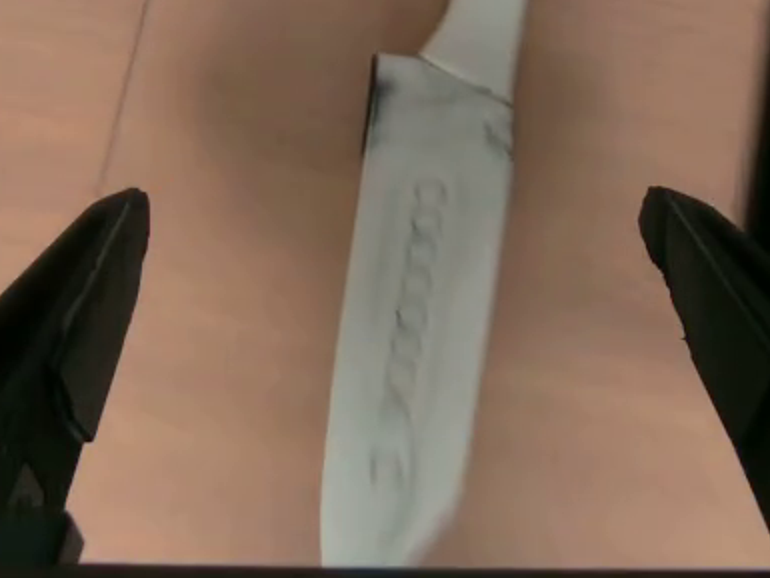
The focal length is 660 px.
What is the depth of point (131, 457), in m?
0.215
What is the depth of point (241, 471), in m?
0.215
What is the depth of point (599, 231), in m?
0.226
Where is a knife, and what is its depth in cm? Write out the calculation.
Pixel: (441, 113)
Edges: (358, 202), (502, 222)
Span in pixels = √((502 − 358)² + (222 − 202)²) = 145 px
Actual span ≈ 4.7 cm
Depth = focal length × actual span ÷ span in pixels = 660 × 4.7 ÷ 145 = 21.4 cm
